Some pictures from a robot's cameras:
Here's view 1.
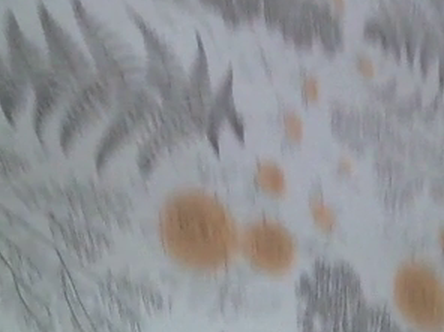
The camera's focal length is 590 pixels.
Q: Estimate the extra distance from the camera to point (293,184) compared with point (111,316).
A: roughly 3.0in
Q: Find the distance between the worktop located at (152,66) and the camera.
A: roughly 12.5in
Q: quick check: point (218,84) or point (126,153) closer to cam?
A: point (126,153)
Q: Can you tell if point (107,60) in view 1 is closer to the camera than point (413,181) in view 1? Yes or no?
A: yes
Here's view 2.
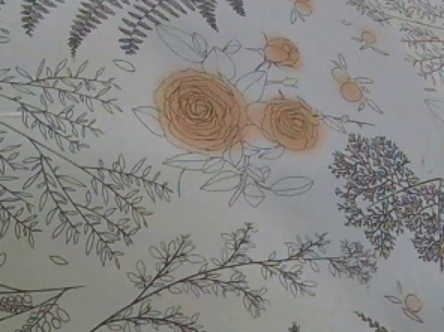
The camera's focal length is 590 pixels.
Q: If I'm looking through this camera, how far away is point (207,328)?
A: roughly 8.0in
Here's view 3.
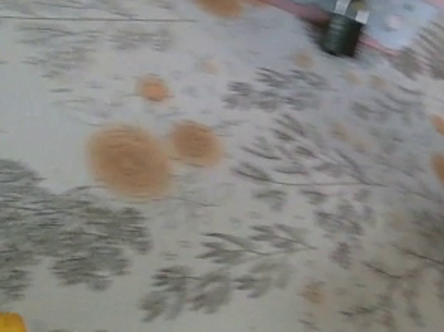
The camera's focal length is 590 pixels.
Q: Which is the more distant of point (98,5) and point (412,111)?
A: point (412,111)
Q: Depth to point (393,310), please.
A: roughly 12.4in
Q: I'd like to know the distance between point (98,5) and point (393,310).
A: roughly 9.3in
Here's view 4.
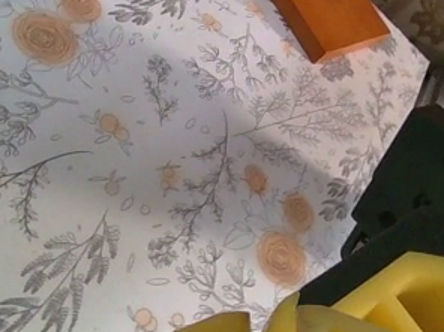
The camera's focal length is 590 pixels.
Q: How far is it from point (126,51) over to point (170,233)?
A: roughly 5.0in
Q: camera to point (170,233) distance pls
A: roughly 13.6in
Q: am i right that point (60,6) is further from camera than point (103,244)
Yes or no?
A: yes
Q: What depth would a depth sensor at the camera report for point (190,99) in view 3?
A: roughly 12.9in
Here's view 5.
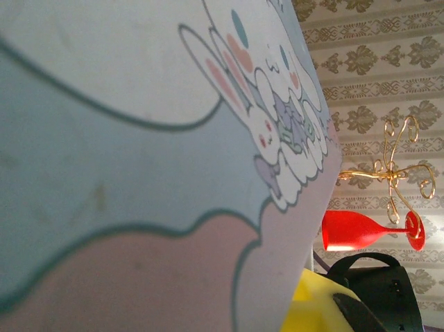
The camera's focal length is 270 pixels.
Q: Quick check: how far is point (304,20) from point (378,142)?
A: roughly 13.7in
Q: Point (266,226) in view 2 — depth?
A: roughly 9.0in
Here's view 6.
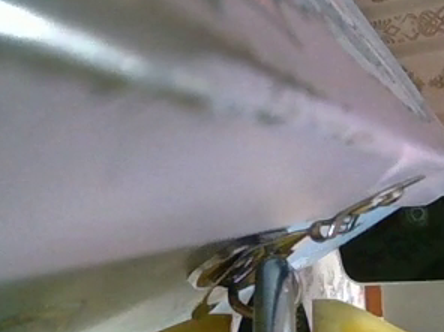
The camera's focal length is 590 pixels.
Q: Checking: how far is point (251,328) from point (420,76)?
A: roughly 25.7in
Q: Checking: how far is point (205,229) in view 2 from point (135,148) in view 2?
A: roughly 1.6in
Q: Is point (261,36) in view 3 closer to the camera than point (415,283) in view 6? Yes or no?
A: no
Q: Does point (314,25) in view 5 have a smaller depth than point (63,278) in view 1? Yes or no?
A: no
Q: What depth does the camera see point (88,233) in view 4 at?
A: roughly 12.5in
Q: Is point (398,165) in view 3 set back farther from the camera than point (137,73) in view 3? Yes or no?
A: yes
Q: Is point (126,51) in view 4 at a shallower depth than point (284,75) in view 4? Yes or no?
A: yes
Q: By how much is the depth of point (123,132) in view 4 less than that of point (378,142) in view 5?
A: 11.8in
